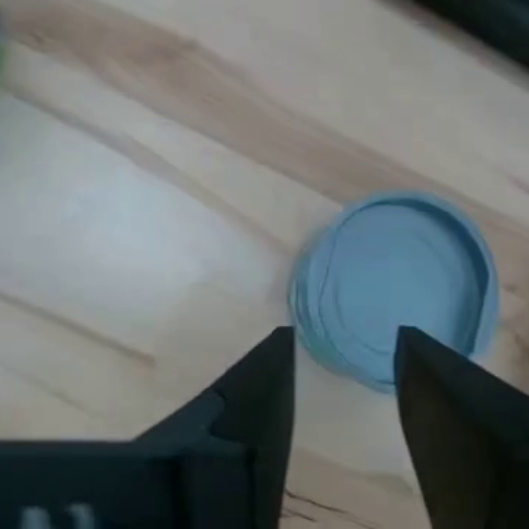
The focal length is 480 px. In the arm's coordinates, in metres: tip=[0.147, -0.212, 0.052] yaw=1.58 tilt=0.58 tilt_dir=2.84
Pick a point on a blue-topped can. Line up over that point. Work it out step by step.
Blue-topped can: at (397, 287)
Spot straight below the gripper: (295, 352)
Offset right in the image ≈ 0.030 m
Offset up in the image ≈ 0.021 m
Image right, in the arm's axes = (cos(yaw), sin(yaw)) = (cos(1.58), sin(1.58)) = (-0.009, 1.000)
Image up, in the arm's axes = (-sin(yaw), cos(yaw)) = (-1.000, -0.009)
Move = offset right * image right + offset up * image up = 0.030 * (-0.009, 1.000) + 0.021 * (-1.000, -0.009) = (-0.021, 0.030) m
New position = tip + move = (0.147, -0.212) + (-0.021, 0.030) = (0.126, -0.182) m
Length of the move = sqrt((-0.021)^2 + 0.030^2) = 0.037 m
Lined up already (within 0.02 m)? 0.037 >= 0.02, so no
